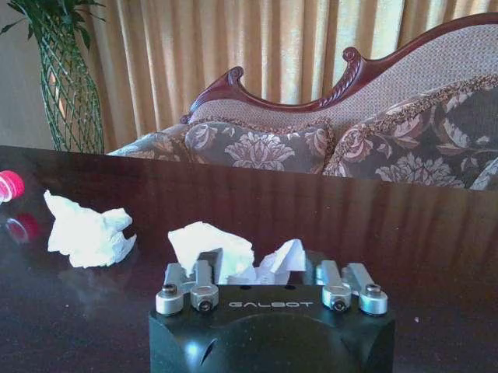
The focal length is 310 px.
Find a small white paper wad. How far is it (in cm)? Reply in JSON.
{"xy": [86, 228], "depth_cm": 24.2}
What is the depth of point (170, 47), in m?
2.182
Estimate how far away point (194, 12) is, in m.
2.034
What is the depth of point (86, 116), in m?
1.963
